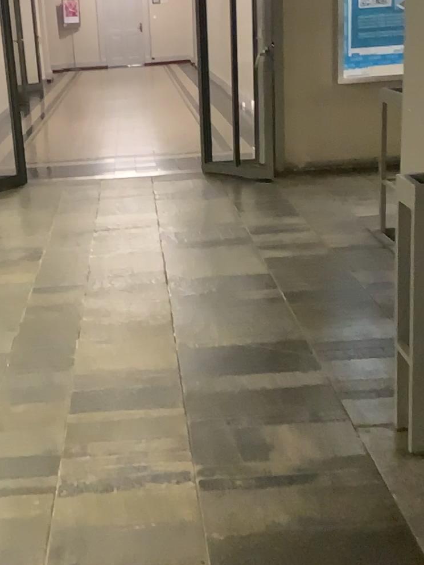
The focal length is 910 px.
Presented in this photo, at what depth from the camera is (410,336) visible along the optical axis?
3.04 metres

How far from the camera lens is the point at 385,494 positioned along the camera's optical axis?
2.81m

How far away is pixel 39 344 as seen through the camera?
4.06m

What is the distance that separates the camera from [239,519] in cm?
268

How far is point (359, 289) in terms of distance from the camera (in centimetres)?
470

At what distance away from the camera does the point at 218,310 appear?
4429mm

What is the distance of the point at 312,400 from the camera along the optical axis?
348 cm

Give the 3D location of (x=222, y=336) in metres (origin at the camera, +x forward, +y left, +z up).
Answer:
(4.11, -0.05, -0.24)

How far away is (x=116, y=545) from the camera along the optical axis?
101 inches

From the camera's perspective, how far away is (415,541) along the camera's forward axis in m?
2.56
